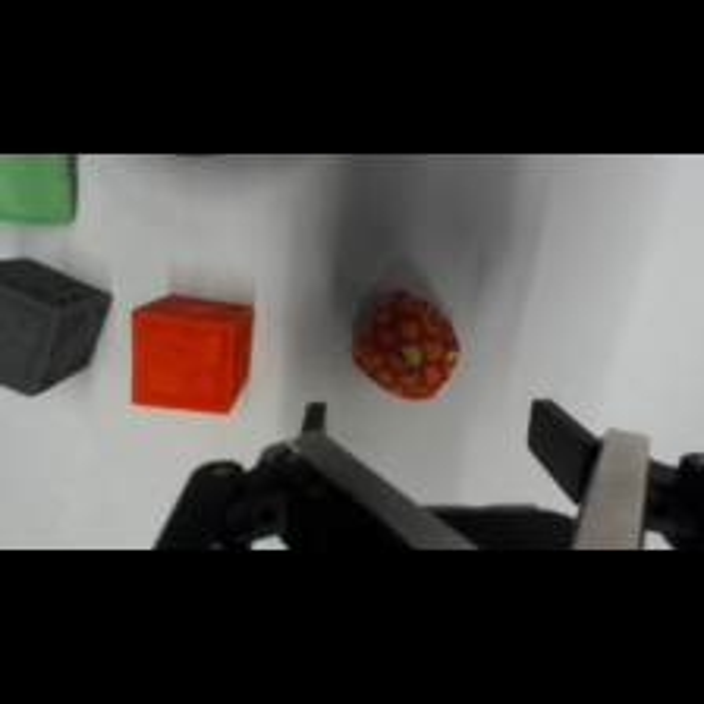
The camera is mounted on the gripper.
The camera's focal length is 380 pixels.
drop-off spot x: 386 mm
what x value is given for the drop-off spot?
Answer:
the drop-off spot's x is 386 mm.
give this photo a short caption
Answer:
gripper above a patterned ball and blocks
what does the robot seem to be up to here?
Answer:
it looks like the gripper is getting ready to pick up something on the table.
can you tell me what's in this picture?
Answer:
a black and silver gripper is over a white surface with a red-orange cube, a dark grey cube, a patterned orange and maroon ball and part of something green.
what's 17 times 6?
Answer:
17 times 6 is 102.
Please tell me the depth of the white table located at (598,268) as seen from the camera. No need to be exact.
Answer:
Approximately 0.26 m
